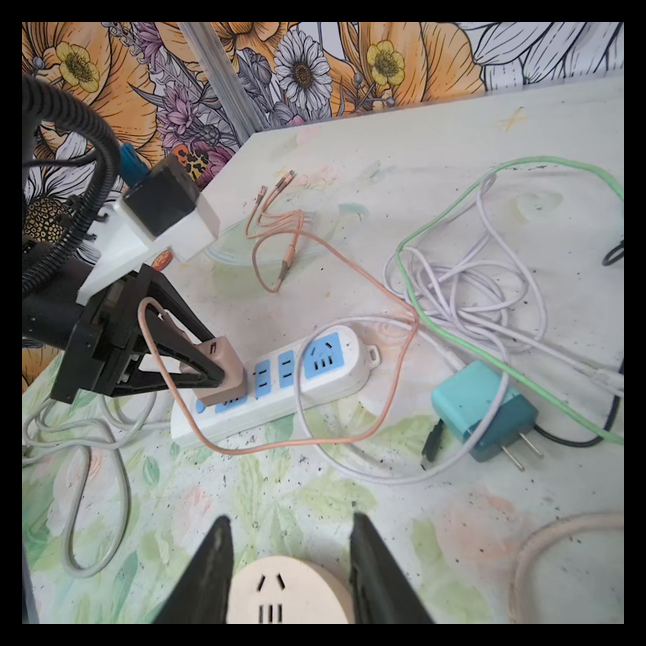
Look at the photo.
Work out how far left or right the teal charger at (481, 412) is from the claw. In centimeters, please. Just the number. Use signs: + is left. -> -11.5
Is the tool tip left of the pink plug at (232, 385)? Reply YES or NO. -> NO.
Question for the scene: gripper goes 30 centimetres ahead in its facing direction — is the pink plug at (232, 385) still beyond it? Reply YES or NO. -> NO.
